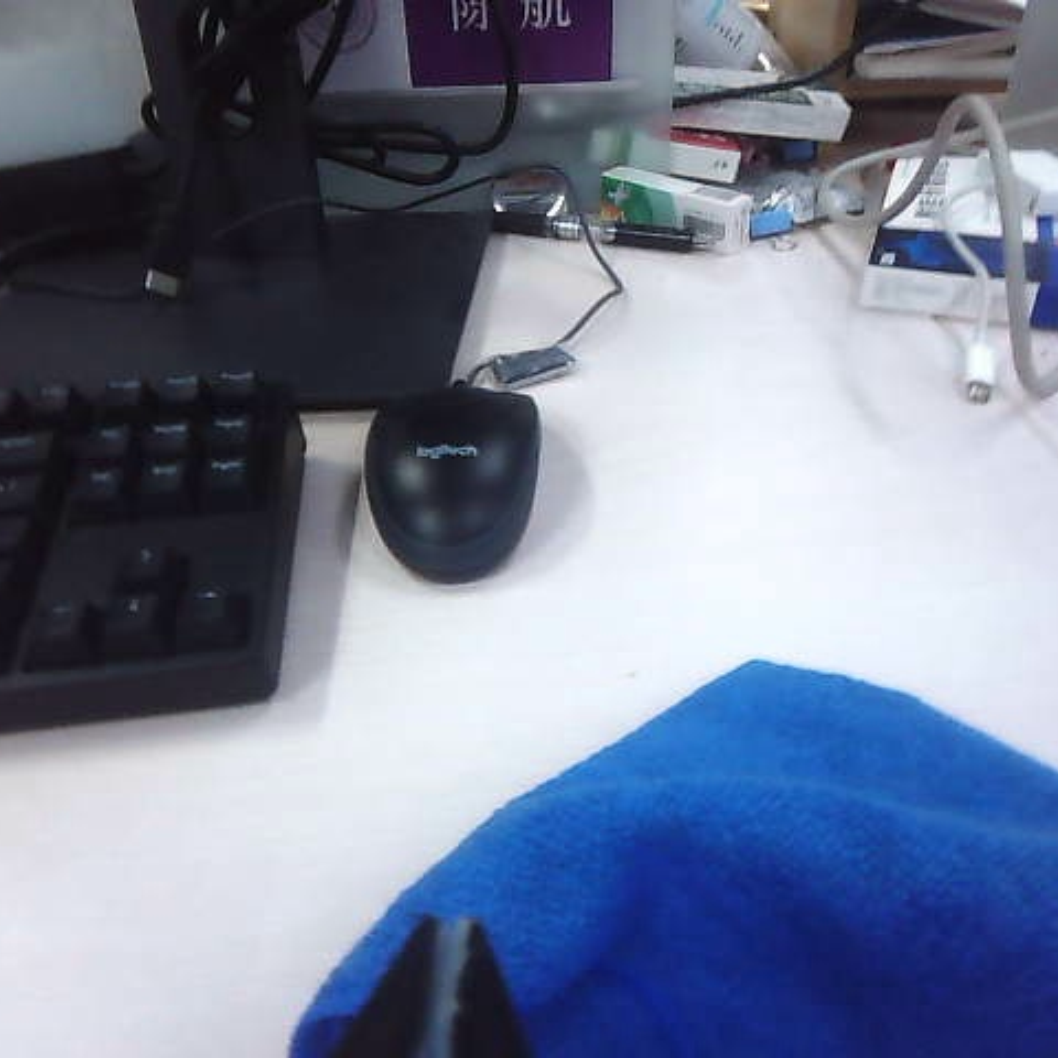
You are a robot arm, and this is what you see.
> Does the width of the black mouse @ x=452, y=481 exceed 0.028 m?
Yes.
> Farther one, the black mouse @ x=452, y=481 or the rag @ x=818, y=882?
The black mouse.
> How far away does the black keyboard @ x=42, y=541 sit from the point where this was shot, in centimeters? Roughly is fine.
31 cm.
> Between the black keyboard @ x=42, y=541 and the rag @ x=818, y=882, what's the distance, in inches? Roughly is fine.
10 in.
